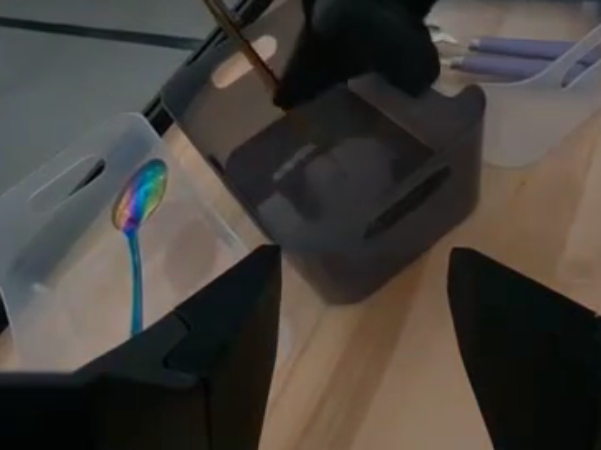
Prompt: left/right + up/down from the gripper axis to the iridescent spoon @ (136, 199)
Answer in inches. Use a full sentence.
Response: To line the gripper up with the iridescent spoon @ (136, 199) in its own frame, it should move 5.5 inches to the left and 3.2 inches down.

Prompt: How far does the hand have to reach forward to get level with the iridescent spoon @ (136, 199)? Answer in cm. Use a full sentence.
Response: Moving straight along its axis, the tool tip reaches the level of the iridescent spoon @ (136, 199) after 24.6 centimetres.

